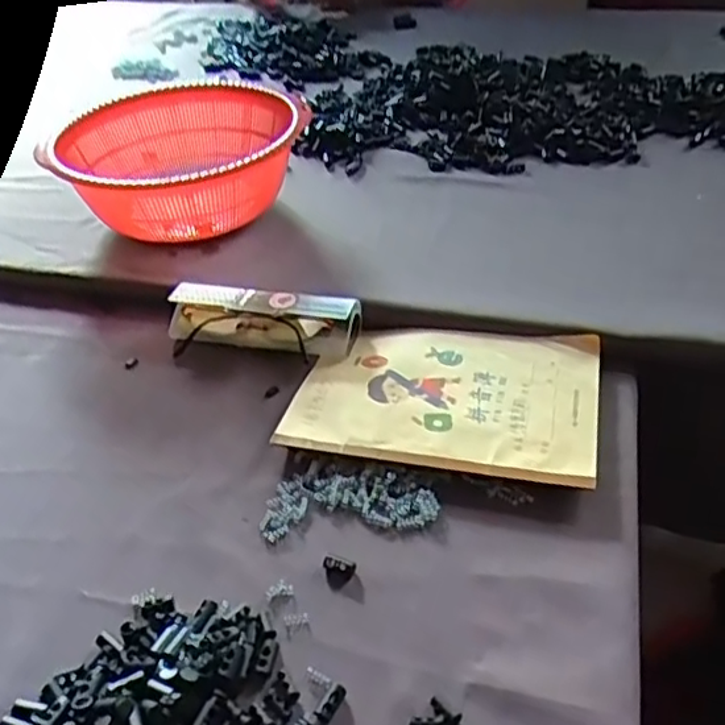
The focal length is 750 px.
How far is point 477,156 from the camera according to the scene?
800mm

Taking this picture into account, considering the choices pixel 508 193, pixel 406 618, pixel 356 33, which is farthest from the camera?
pixel 356 33

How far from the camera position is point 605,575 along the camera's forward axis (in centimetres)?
41.9

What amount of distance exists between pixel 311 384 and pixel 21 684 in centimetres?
26.2

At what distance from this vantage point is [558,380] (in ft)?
1.74

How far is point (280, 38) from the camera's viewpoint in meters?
1.15

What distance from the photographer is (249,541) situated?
1.495 ft

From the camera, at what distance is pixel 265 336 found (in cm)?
59.8

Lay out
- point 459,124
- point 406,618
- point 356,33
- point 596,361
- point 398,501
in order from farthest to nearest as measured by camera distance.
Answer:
point 356,33
point 459,124
point 596,361
point 398,501
point 406,618

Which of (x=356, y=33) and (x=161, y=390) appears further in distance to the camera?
(x=356, y=33)

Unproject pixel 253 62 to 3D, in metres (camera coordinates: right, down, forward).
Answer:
(-0.165, -0.454, 1.131)

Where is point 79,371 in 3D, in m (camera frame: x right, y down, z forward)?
(-0.228, 0.007, 0.602)

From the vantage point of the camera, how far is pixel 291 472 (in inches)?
19.43

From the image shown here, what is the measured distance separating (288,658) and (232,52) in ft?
3.37

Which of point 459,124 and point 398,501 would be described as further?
point 459,124

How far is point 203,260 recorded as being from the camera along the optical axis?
69.2cm

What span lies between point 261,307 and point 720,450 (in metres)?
0.40

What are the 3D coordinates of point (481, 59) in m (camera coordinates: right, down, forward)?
(0.155, -0.393, 0.970)

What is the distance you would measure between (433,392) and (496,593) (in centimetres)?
16.0

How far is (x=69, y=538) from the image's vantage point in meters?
0.47

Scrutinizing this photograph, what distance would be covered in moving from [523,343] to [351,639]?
0.27m

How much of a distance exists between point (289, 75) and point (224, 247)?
46.2 centimetres

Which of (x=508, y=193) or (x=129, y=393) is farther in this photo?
(x=508, y=193)
